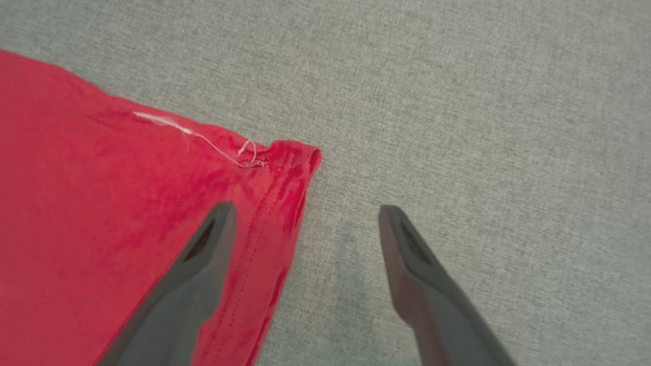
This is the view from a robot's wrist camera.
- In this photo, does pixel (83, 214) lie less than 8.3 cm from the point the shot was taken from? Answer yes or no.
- no
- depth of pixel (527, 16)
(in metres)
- 0.205 m
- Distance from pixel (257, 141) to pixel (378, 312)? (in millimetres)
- 96 mm
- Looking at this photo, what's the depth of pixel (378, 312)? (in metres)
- 0.165 m
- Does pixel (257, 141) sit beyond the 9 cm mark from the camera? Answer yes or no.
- yes
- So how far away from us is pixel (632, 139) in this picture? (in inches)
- 7.8 in
